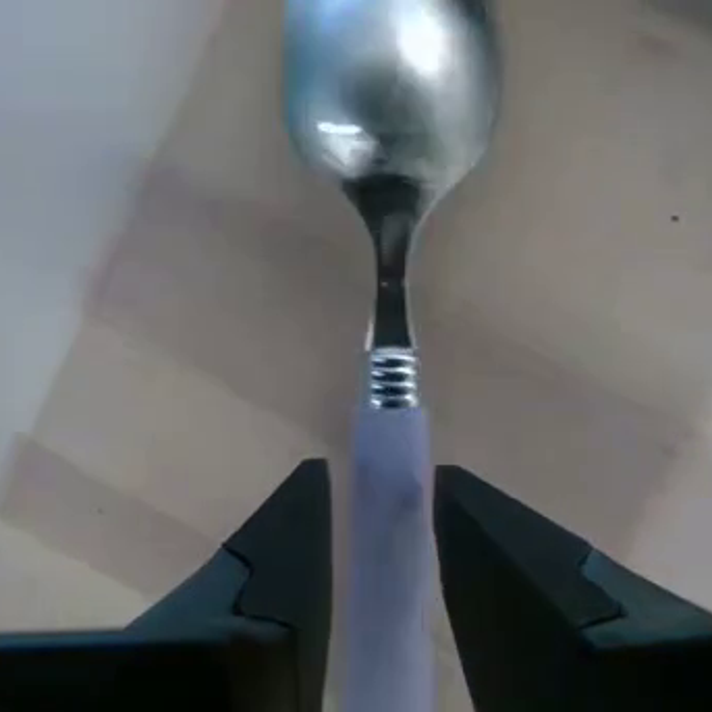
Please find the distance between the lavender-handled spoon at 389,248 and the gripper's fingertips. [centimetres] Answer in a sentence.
The distance from the fingertips to the lavender-handled spoon at 389,248 is 3.9 centimetres.
